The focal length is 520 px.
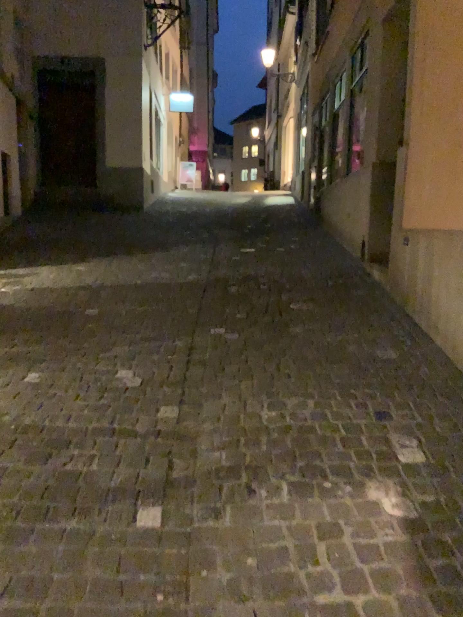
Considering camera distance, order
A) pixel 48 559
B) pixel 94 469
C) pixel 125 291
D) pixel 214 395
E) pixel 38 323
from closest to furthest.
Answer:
pixel 48 559 < pixel 94 469 < pixel 214 395 < pixel 38 323 < pixel 125 291

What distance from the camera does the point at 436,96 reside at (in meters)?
3.45

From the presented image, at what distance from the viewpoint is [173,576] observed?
1558 millimetres

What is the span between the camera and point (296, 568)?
1563 millimetres

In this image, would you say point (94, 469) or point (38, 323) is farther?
point (38, 323)

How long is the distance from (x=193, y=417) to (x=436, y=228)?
2.16 m

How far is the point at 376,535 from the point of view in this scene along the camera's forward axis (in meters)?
1.68

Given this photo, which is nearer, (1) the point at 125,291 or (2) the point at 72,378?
(2) the point at 72,378

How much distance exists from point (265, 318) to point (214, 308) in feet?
1.49

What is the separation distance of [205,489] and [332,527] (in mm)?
490

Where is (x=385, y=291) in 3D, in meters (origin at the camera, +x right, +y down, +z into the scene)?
(1.36, -0.09, 4.51)

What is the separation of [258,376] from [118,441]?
94cm

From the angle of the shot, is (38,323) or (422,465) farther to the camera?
(38,323)

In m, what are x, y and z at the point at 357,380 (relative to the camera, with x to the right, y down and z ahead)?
(0.68, 0.43, 2.79)

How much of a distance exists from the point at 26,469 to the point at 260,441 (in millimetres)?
955

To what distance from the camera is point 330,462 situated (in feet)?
6.78

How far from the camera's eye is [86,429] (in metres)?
2.32

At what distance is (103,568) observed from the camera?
1.57 meters

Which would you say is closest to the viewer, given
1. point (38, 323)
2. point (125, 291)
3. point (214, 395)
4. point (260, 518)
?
point (260, 518)

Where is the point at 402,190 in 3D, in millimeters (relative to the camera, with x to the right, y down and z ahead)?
(1283, -830, 3840)

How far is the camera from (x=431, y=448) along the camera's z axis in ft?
7.07

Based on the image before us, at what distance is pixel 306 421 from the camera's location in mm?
2387

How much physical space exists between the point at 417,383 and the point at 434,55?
2.20 meters
